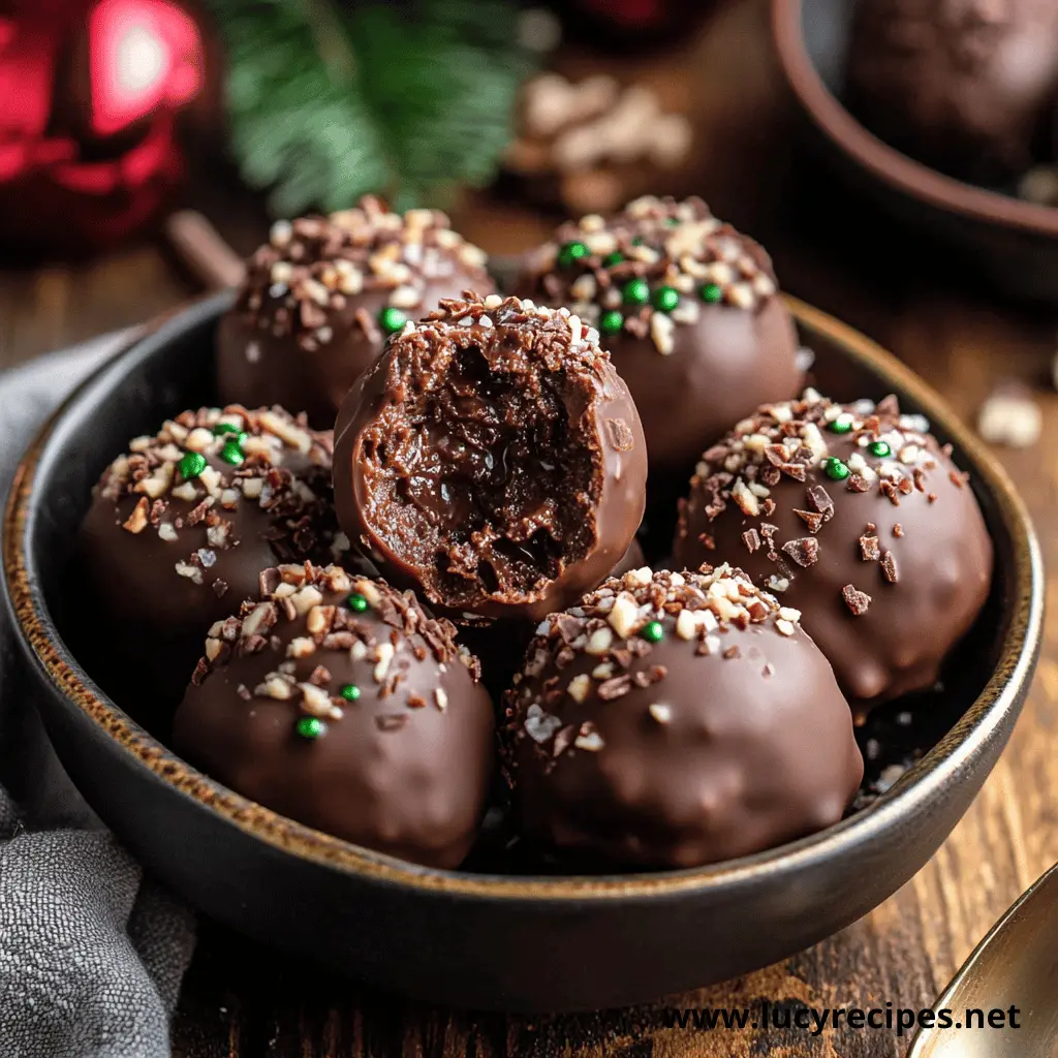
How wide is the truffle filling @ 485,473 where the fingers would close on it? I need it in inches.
1.0in
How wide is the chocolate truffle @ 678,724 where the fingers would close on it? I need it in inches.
1.4in
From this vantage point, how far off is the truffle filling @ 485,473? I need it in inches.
9.5in
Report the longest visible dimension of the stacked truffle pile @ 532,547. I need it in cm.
9.9cm
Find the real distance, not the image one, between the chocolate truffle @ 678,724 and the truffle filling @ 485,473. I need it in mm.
38mm
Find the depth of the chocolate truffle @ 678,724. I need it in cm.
22.3cm
